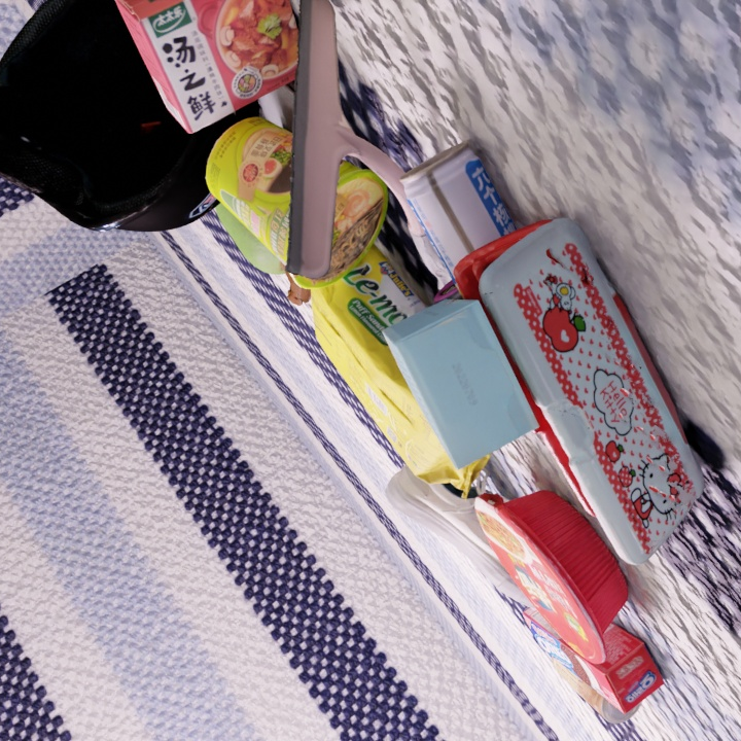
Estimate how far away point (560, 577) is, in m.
0.877
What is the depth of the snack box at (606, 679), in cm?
104.1
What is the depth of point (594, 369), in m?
0.505
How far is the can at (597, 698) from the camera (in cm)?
109.9
